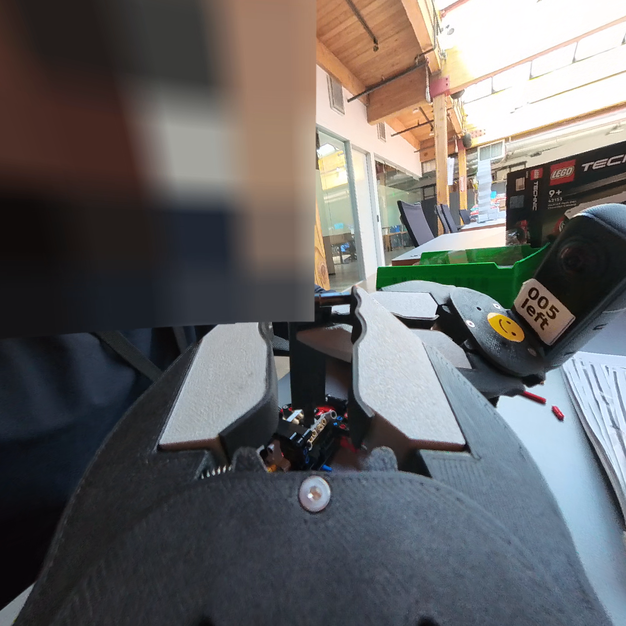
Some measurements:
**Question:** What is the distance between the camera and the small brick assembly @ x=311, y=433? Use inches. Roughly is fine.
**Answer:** 8

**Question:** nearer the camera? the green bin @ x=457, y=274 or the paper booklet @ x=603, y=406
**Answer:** paper booklet

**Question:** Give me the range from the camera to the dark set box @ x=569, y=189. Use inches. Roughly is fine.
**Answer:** 21

